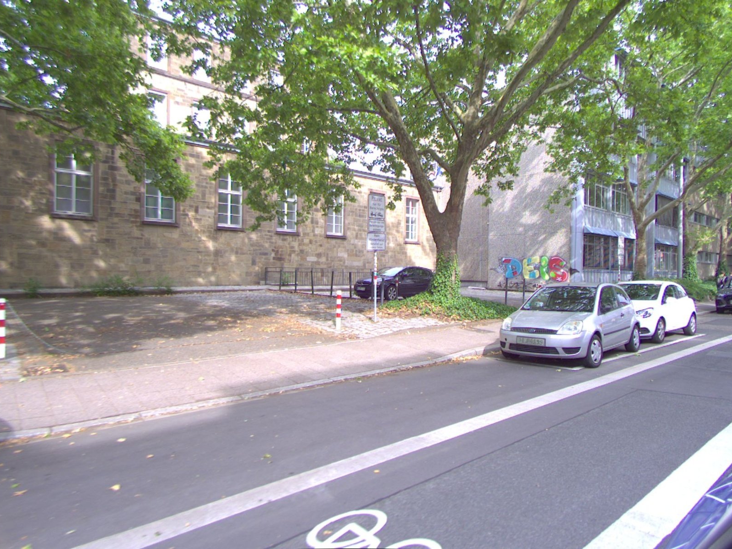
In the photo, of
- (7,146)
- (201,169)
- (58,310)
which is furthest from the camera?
(201,169)

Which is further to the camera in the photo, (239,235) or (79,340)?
(239,235)

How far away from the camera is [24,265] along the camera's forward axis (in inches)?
720

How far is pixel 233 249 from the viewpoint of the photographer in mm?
24244

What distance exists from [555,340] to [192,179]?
20.0 m

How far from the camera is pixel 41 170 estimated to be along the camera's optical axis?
1858cm

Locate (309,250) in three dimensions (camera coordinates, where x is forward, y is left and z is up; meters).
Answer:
(27.47, 3.45, 1.37)

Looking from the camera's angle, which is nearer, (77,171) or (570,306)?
(570,306)

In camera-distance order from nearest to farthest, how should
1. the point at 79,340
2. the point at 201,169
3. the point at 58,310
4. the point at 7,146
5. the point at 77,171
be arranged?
the point at 79,340
the point at 58,310
the point at 7,146
the point at 77,171
the point at 201,169

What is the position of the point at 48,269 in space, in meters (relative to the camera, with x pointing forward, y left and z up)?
(18.86, 13.41, 0.22)

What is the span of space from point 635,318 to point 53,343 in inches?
443

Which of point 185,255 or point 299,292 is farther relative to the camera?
point 185,255

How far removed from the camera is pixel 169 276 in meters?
22.1

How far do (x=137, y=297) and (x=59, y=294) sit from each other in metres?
2.94

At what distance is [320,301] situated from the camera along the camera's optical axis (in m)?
16.6

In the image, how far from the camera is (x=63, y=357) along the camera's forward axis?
7.09 metres

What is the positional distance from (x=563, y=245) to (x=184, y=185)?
72.5 ft

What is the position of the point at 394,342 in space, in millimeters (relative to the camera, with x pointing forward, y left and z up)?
(9528, -590, -1363)

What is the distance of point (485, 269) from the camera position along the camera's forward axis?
32.7 metres

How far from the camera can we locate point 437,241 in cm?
1367

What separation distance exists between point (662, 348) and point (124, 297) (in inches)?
689

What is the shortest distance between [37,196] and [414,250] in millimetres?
22945

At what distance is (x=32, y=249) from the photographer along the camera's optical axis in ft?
60.6
